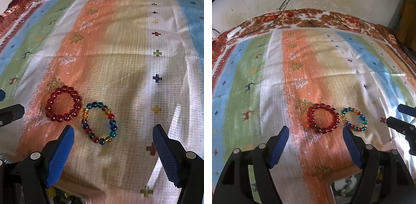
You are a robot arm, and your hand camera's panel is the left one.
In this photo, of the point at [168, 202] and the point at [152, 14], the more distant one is the point at [152, 14].
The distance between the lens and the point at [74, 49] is 303 millimetres.
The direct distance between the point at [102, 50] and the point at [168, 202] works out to 285 millimetres.
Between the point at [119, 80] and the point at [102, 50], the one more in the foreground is the point at [119, 80].
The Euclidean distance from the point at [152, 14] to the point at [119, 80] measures 227 millimetres.
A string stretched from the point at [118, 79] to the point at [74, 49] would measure 140 millimetres.
